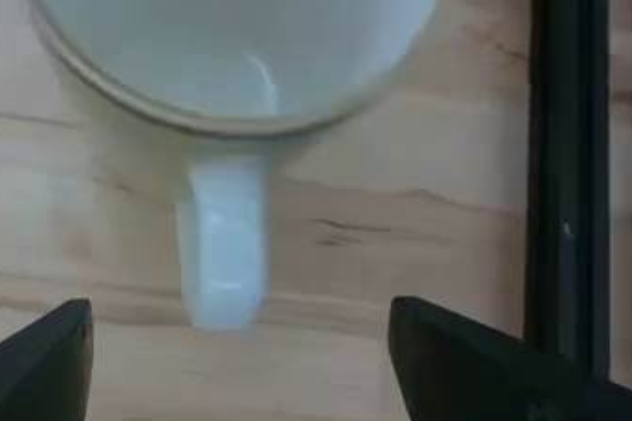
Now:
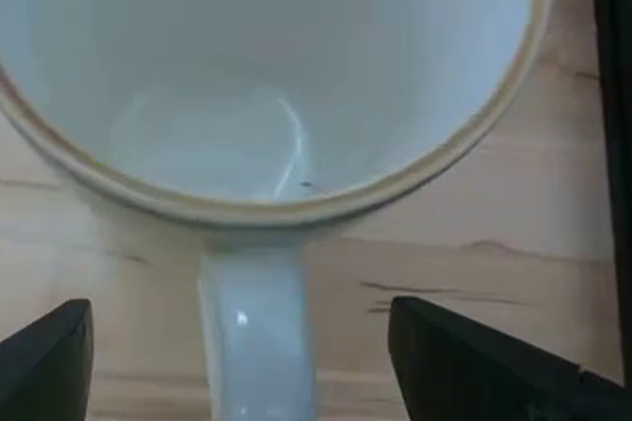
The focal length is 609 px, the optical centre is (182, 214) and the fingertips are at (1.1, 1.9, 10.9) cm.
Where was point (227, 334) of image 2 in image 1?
[201, 231]
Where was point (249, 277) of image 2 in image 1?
[225, 182]
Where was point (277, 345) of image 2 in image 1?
[241, 240]
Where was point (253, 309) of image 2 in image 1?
[225, 211]
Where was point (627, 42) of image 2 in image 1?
[552, 27]
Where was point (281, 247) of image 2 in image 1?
[254, 156]
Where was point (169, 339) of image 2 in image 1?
[149, 257]
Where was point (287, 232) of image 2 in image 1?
[260, 142]
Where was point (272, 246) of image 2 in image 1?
[246, 154]
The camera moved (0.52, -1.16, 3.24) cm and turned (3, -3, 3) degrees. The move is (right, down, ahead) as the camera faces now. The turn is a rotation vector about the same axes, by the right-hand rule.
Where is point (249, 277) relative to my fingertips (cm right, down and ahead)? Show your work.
Same point in image 1: (225, 182)
Lens distortion: small
Corrected for the turn = (225, 182) rotated by (-3, 3, -3) degrees = (256, 211)
Shift in y = 211 - 277 = -66 px
Pixels from centre = 211 - 214 = -3 px
Depth = (focal length × move down - pixels from centre × move ahead) / shift = (609 × (-1.16) - (-3) × 3.24) / (-66) = (-706.44 - (-9.72)) / (-66) = -696.72 / (-66) = 10.6 cm
Right of the camera = (x - centre x) × depth / focal length = (249 - 182) × 10.6 / 609 = 1.2 cm
Down from the camera = (y - centre y) × depth / focal length = (277 - 214) × 10.6 / 609 = 1.1 cm
From the fingertips = (right, down, depth) - fingertips = (1.2, 1.1, 10.6) - (1.1, 1.9, 10.9) = (0.1, -0.8, -0.3) cm
Between the fingers? yes
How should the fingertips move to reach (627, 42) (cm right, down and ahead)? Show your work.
Same point in image 1: (552, 27)
Lens distortion: small
Corrected for the turn = (552, 27) rotated by (-3, 3, -3) degrees = (581, 36)
Shift in x = 581 - 627 = -46 px
Pixels from centre = 581 - 182 = 399 px
Depth = (focal length × move right - pixels from centre × move ahead) / shift = (609 × 0.52 - 399 × 3.24) / (-46) = (316.68 - 1292.76) / (-46) = -976.08 / (-46) = 21.2 cm
Right of the camera ≈ 15.7 cm
Down from the camera ≈ -6.1 cm
From the fingertips = (right, down, depth) - fingertips = (15.7, -6.1, 21.2) - (1.1, 1.9, 10.9) = (14.6, -8.0, 10.3) cm
Between the fingers? no
